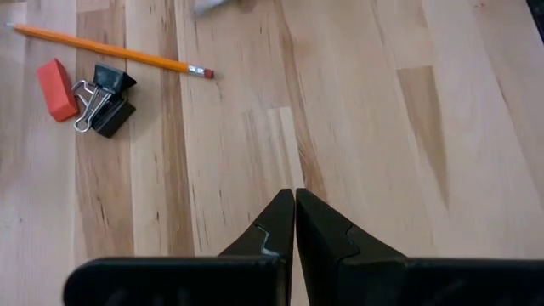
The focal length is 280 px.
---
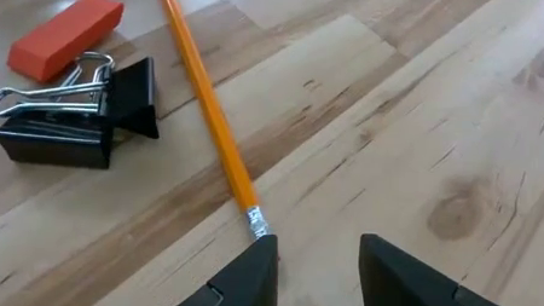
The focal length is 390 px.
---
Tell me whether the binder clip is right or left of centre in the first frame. left
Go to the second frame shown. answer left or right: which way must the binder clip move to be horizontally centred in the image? right
